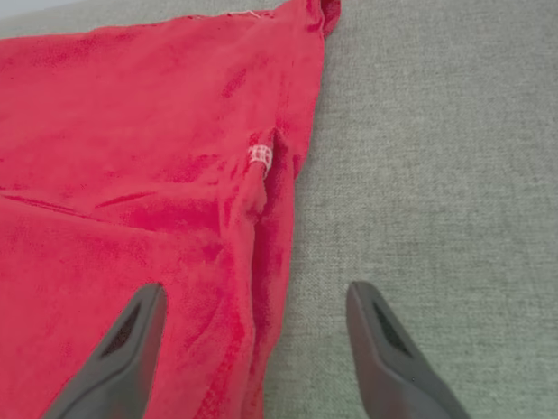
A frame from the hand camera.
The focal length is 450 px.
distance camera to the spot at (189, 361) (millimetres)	128
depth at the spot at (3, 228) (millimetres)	161
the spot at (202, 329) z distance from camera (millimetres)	134
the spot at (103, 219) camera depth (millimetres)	162
